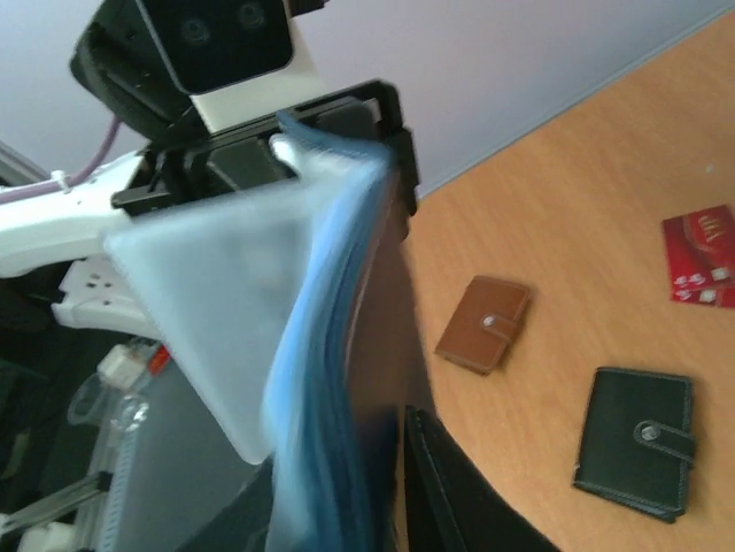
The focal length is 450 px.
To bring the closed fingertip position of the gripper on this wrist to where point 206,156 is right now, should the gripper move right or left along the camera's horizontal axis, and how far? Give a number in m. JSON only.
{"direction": "left", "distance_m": 0.057}

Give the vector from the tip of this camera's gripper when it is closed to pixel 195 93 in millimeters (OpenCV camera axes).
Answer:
(-60, -96, 62)

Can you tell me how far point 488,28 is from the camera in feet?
1.94

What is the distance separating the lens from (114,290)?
1.404 ft

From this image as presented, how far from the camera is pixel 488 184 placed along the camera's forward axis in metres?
0.62

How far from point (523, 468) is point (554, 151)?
0.40m

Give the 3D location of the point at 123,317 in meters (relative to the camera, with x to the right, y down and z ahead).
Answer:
(-0.232, 0.044, 0.432)

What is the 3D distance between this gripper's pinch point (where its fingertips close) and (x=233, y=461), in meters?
0.59

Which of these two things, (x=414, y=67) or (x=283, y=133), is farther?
(x=414, y=67)

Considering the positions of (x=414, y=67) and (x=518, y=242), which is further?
(x=414, y=67)

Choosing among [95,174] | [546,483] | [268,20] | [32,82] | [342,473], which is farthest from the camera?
[32,82]

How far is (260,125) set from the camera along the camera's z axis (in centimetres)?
16.6

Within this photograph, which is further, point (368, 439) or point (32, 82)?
point (32, 82)

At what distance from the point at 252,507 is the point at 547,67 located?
2.369 ft

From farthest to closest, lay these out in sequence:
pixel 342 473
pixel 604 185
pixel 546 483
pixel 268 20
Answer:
pixel 604 185
pixel 546 483
pixel 268 20
pixel 342 473

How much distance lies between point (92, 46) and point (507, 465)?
43.6cm

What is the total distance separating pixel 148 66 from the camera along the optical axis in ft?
0.68

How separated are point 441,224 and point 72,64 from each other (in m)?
0.49

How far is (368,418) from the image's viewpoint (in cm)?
7.5

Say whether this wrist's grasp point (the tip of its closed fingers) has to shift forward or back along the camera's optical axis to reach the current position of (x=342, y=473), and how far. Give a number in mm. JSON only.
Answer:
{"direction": "back", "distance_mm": 31}

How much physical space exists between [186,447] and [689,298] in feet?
2.22

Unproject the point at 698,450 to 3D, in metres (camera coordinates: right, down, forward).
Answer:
(0.258, 0.137, 0.344)

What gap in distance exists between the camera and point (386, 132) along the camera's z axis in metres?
0.19

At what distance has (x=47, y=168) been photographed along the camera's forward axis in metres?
0.64

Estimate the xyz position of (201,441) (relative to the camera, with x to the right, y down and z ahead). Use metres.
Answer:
(-0.243, 0.252, 0.672)

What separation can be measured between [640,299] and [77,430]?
317.8 cm

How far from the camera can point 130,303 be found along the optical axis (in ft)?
1.41
